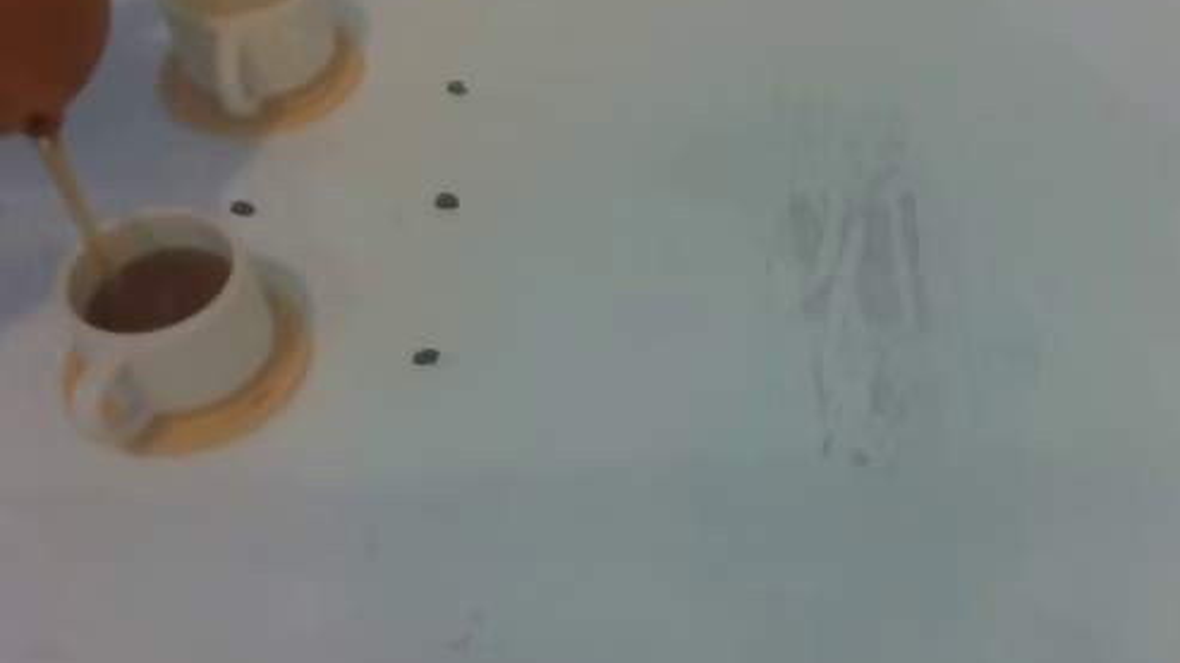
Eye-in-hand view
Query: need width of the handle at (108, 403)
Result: roughly 0.023 metres
